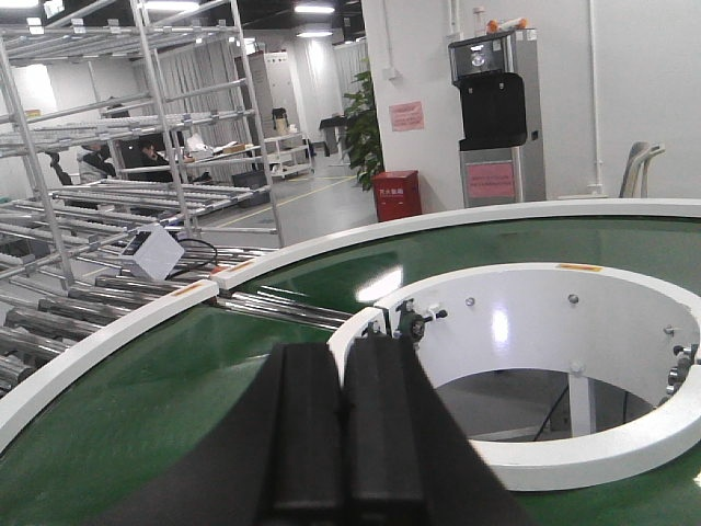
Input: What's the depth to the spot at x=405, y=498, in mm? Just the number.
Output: 76
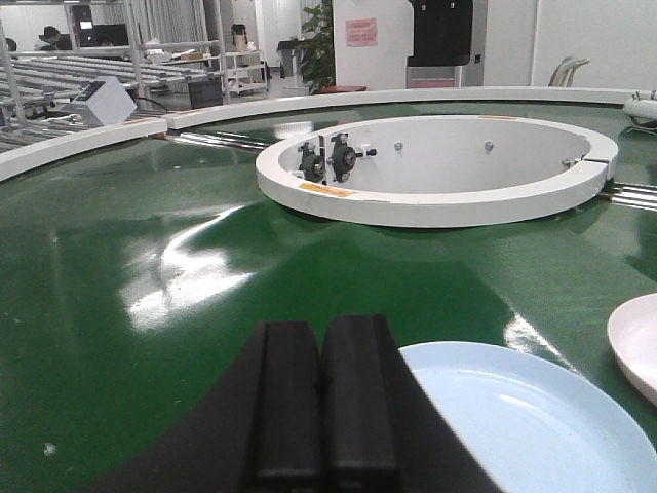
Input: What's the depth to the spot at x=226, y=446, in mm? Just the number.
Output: 76
